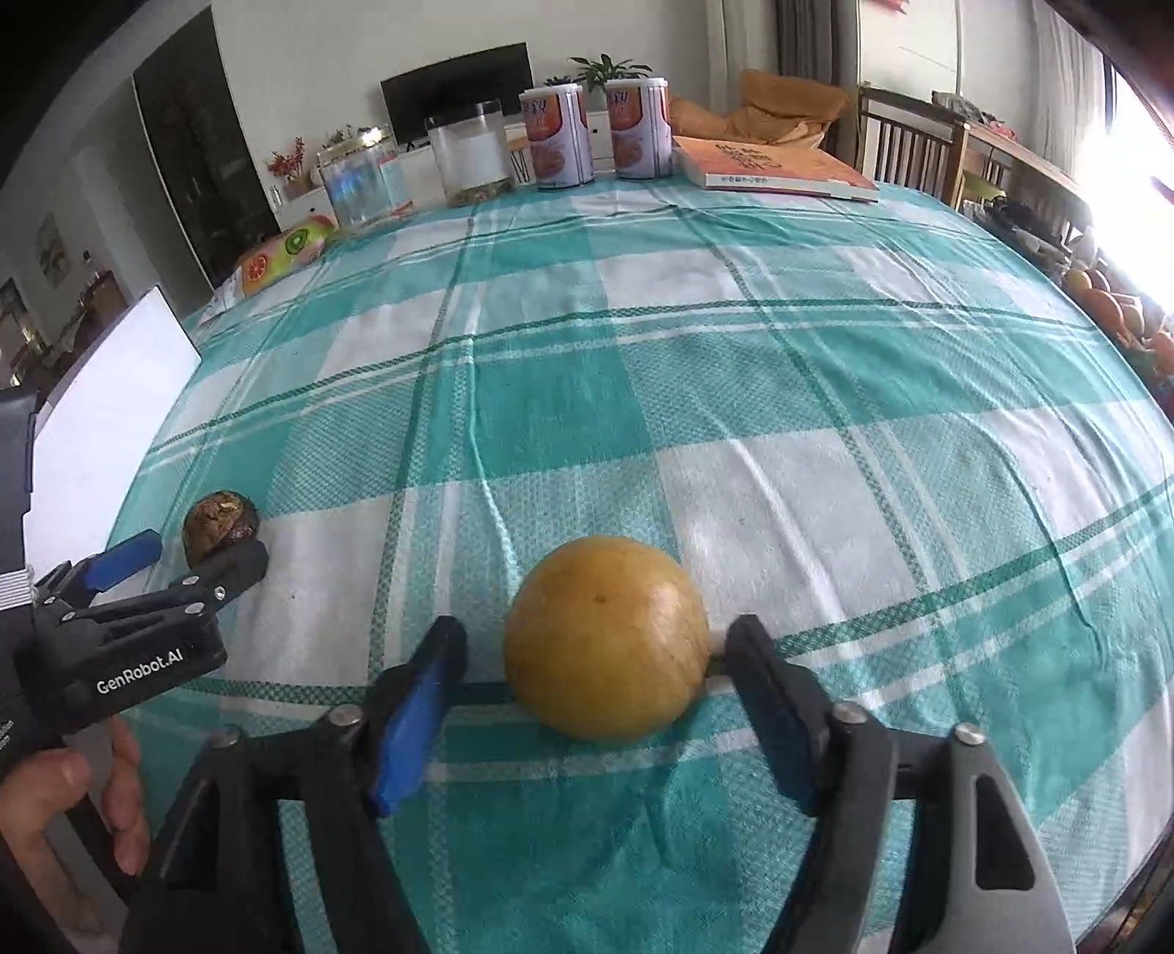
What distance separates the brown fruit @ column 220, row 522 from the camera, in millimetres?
Roughly 142 millimetres from the viewpoint.

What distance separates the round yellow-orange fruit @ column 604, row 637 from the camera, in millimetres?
Roughly 82 millimetres from the viewpoint.

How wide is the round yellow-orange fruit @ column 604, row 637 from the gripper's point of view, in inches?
Something like 1.8 inches.

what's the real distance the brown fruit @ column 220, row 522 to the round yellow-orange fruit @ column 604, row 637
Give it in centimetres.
Approximately 17.2 centimetres.

